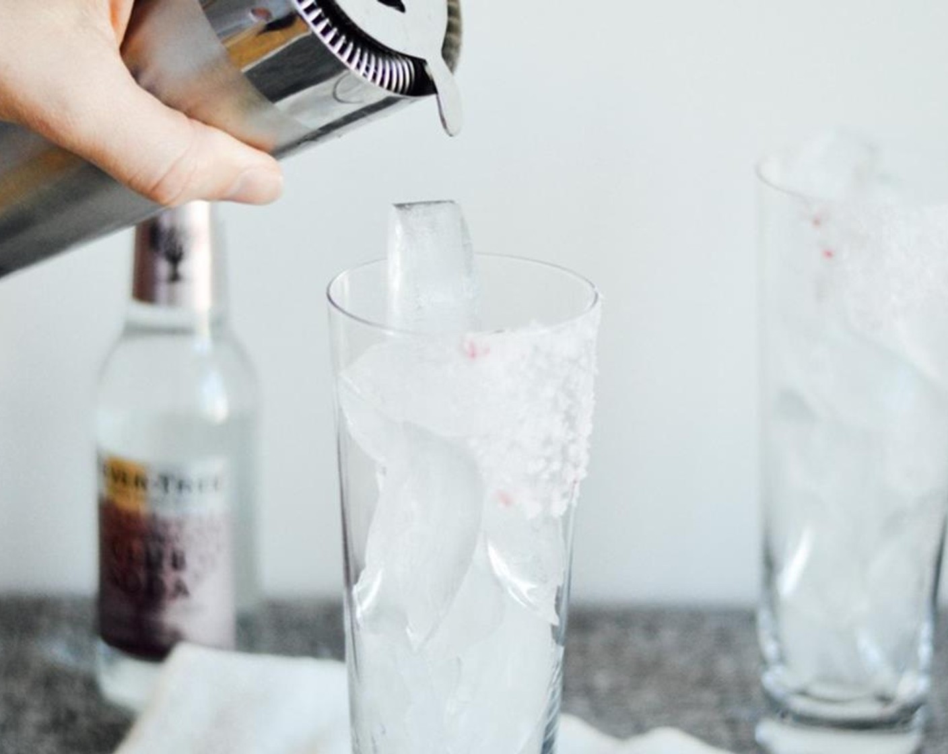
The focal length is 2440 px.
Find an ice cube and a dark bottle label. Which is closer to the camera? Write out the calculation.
Ice cube: pixel (420, 535), depth ≈ 61.7 cm
Dark bottle label: pixel (165, 555), depth ≈ 77.2 cm
Depths: 61.7 < 77.2
Closer to the camera: ice cube
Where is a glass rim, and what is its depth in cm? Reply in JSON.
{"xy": [504, 257], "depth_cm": 65.3}
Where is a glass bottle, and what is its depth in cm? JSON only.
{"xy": [176, 460], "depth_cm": 78.4}
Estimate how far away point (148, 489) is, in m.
0.767
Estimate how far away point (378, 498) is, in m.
0.621
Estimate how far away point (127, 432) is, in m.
0.805
